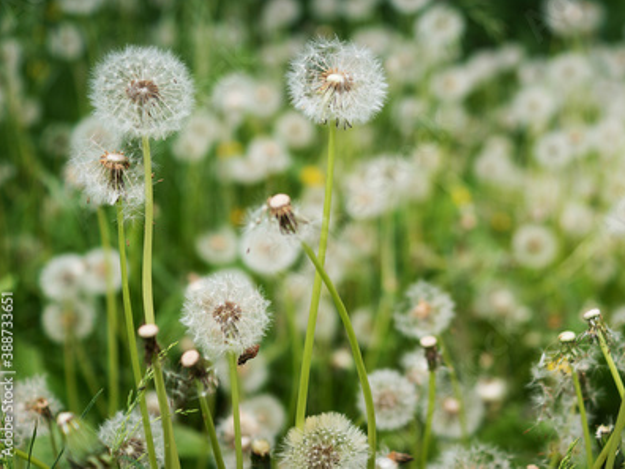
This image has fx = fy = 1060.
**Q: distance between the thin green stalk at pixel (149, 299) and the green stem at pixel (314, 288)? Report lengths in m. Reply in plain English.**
distance from the thin green stalk at pixel (149, 299) to the green stem at pixel (314, 288) is roughly 0.072 metres

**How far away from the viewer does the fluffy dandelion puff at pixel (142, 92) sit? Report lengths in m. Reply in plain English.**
The distance between the lens and the fluffy dandelion puff at pixel (142, 92) is 0.471 metres.

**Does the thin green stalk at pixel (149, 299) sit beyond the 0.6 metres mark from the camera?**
no

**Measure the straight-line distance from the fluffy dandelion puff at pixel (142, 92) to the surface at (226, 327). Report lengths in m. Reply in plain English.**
The distance of the fluffy dandelion puff at pixel (142, 92) from the surface at (226, 327) is about 0.111 metres.

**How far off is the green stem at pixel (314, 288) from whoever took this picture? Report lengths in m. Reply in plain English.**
The green stem at pixel (314, 288) appears at a camera distance of 0.467 metres.

